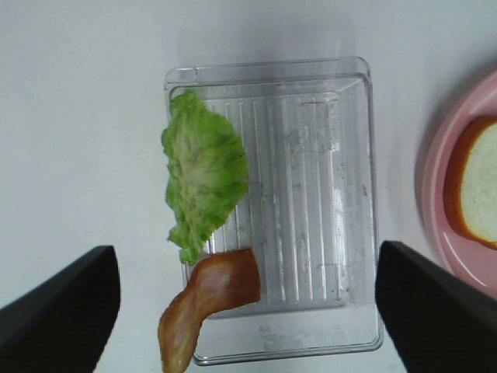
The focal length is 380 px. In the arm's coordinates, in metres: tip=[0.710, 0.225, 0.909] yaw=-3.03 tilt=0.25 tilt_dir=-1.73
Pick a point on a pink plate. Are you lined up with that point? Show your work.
Pink plate: at (467, 258)
Where the gripper would land: (227, 183)
Gap right in the picture ≈ 0.193 m
Gap up in the picture ≈ -0.059 m
Picture right, in the arm's axes = (cos(yaw), sin(yaw)) = (cos(-3.03), sin(-3.03)) = (-0.994, -0.111)
Picture up, in the arm's axes = (-sin(yaw), cos(yaw)) = (0.111, -0.994)
Move = gap right × picture right + gap up × picture up = 0.193 × (-0.994, -0.111) + (-0.059) × (0.111, -0.994) = (-0.198, 0.037) m
Target = tip + move = (0.710, 0.225) + (-0.198, 0.037) = (0.512, 0.262) m
Length of the move = √((-0.198)² + 0.037²) = 0.201 m
Lined up (within 0.02 m)? 0.201 ≥ 0.02, so no
